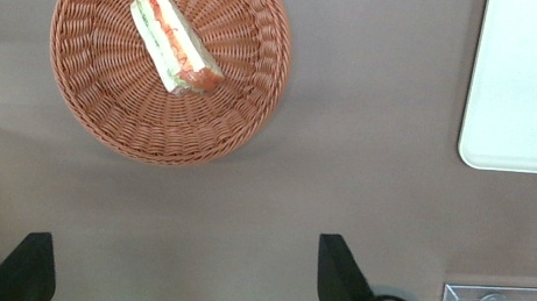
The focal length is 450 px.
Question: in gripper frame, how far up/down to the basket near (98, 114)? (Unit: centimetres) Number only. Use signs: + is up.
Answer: -4.1

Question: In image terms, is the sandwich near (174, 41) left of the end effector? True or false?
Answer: True.

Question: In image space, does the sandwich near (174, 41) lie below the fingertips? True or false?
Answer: False.

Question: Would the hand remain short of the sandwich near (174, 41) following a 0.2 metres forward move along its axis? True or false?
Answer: True.

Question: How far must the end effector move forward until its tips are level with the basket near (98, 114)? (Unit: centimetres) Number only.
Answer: 42.2

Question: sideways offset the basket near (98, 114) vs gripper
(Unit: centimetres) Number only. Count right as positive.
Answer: -14.7

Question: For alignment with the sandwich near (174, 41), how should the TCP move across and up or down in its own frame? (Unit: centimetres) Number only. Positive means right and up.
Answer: -4.0, 5.7

